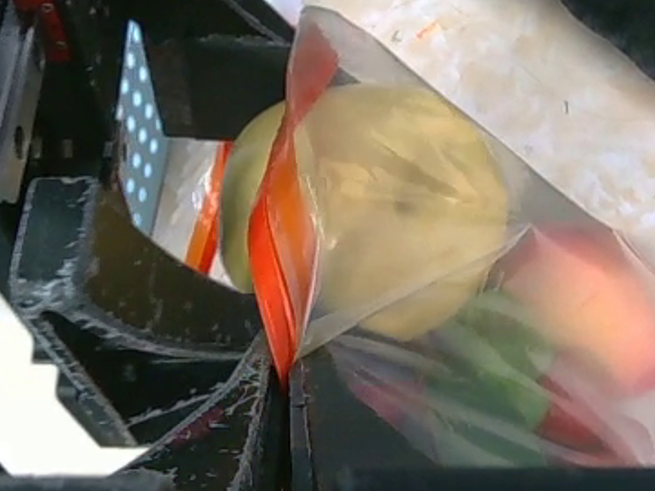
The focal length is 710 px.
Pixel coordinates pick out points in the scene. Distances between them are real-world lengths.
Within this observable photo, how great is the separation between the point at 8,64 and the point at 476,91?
12.28 inches

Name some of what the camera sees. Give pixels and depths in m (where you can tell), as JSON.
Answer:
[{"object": "pear", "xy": [392, 209]}, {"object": "bag", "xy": [528, 346]}, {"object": "zipper", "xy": [278, 238], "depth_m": 0.132}]

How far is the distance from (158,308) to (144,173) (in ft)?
0.932

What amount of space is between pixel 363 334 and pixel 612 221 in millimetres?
272

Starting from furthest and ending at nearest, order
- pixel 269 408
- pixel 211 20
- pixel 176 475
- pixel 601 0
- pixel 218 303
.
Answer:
pixel 601 0, pixel 211 20, pixel 218 303, pixel 269 408, pixel 176 475

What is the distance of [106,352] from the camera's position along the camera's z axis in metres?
0.130

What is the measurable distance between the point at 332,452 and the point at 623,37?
0.996 ft

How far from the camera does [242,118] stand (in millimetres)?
220

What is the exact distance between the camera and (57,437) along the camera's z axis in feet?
1.310

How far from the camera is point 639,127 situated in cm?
37.4

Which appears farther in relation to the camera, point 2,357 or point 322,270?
point 2,357

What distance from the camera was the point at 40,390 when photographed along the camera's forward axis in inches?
16.11

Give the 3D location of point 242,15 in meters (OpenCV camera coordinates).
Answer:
(-0.022, -0.060, 0.185)

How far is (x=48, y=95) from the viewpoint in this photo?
0.153 metres

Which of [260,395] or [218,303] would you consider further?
[218,303]

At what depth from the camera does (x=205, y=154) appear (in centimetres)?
42.6

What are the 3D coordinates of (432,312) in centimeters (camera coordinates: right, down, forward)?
(2.1, 1.4, 14.5)

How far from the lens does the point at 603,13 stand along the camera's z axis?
1.078 feet
